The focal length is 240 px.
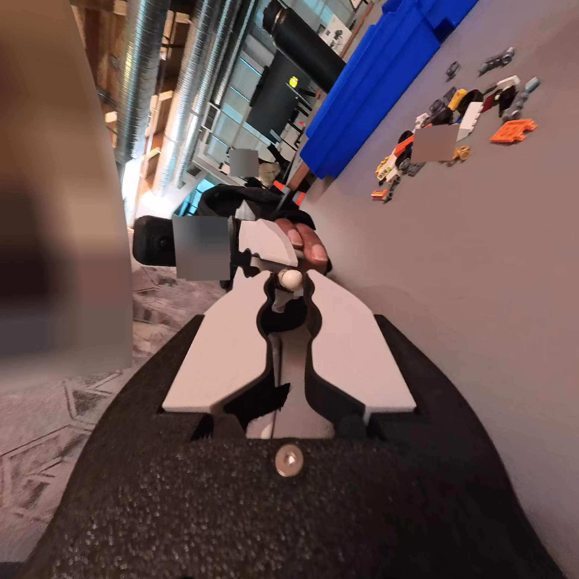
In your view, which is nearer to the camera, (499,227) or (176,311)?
(499,227)

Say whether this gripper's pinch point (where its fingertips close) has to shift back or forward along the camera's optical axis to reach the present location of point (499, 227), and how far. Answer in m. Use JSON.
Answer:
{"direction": "forward", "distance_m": 0.021}

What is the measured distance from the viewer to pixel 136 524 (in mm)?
41

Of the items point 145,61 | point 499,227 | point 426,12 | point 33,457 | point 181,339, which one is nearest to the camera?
point 181,339

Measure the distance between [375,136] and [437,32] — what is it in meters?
0.169

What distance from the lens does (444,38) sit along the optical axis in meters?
0.404

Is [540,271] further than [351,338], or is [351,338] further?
[540,271]

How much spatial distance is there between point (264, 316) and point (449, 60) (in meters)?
0.493

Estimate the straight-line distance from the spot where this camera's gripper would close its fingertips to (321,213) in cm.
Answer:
42.4

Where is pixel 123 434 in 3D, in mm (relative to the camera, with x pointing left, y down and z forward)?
(39, 34, 57)

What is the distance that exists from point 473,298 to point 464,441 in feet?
0.430

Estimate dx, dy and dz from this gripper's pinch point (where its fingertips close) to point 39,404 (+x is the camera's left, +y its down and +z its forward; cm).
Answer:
(23.0, 11.4, 8.0)

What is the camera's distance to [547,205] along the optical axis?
0.477ft

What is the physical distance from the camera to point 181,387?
6.8 centimetres

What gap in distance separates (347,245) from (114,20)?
16.215 feet

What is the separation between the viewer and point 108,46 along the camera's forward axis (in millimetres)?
3258

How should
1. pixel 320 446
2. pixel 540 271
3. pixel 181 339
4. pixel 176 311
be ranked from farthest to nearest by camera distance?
pixel 176 311
pixel 540 271
pixel 181 339
pixel 320 446

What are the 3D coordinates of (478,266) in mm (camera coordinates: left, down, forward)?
(-128, -16, 164)

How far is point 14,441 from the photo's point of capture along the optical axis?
0.206 m

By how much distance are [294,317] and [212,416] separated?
0.968 ft

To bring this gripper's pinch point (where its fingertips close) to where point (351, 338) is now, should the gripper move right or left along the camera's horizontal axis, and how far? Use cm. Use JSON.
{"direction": "right", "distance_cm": 2.1}

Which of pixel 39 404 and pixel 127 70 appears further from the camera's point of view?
pixel 127 70

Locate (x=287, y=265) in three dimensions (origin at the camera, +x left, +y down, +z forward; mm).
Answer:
(1, -14, 147)

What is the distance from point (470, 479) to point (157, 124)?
6.532 meters

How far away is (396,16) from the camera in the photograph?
379 mm

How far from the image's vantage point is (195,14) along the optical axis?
4078mm

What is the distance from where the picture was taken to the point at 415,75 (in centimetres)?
43.1
